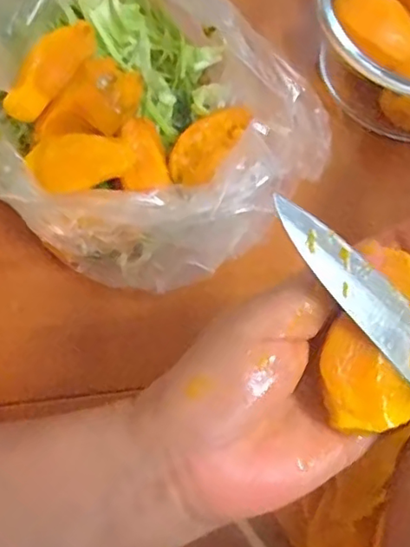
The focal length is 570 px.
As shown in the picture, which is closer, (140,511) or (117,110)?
(140,511)

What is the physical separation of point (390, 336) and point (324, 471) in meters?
0.06

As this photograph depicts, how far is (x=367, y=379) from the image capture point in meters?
0.21

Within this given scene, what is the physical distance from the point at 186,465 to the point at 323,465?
0.175 ft

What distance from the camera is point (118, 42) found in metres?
0.40

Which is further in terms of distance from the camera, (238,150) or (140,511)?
(238,150)

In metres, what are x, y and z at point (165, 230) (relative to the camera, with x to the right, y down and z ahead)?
(-0.025, -0.026, 0.350)

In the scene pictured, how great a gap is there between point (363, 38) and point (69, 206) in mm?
233

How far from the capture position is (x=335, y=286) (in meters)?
0.21

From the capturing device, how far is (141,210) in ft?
1.13

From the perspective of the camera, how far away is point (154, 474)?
0.688 ft

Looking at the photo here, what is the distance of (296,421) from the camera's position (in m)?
0.22

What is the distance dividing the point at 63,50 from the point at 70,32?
0.043 feet

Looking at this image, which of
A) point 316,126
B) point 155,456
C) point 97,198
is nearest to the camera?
point 155,456

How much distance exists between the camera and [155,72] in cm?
40.9

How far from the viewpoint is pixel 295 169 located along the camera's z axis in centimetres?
37.7

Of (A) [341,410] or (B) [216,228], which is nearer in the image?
(A) [341,410]

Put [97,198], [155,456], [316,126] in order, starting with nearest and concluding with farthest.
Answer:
[155,456] < [97,198] < [316,126]

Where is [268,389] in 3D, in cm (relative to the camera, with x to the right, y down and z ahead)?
(2.3, 4.3, 21.0)

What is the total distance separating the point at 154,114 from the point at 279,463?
26.7 cm

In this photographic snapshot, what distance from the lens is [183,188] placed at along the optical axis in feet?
1.21

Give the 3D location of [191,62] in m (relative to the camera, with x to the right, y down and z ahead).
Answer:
(-0.010, -0.155, 0.431)

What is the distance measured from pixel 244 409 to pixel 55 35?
276 mm
